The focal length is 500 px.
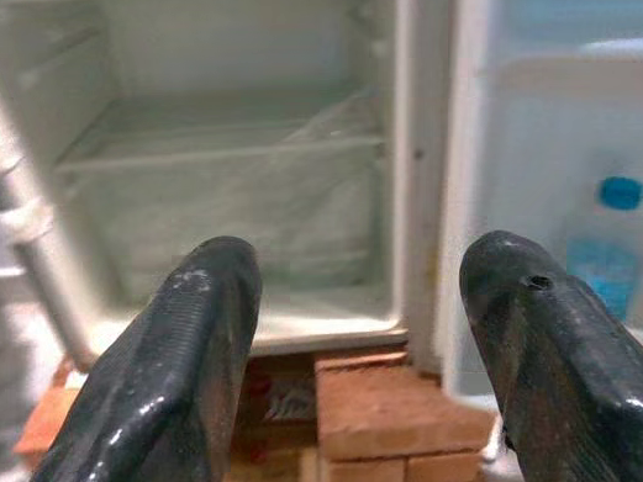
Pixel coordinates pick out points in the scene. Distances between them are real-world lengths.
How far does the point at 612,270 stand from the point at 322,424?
0.366 meters

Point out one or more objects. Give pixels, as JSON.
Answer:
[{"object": "bare shelves", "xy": [219, 149]}]

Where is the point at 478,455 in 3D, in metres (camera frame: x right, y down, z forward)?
(0.195, 0.268, 0.623)

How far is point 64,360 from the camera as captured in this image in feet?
2.247

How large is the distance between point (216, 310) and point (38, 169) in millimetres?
544

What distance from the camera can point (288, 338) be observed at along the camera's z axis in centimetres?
64.1

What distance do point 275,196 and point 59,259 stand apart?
0.829ft

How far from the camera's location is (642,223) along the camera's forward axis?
0.384m

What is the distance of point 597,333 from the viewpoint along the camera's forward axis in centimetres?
6.4

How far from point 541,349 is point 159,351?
50 millimetres

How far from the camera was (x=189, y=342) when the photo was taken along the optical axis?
64mm

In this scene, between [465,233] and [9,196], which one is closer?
[465,233]

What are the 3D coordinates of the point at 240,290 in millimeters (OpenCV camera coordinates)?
(-13, 8, 83)

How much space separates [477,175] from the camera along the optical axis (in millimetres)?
358

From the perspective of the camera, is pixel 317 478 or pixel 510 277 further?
pixel 317 478

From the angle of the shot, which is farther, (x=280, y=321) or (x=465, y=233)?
(x=280, y=321)

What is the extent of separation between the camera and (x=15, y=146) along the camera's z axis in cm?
49.5

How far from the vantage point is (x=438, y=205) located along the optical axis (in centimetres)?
46.3
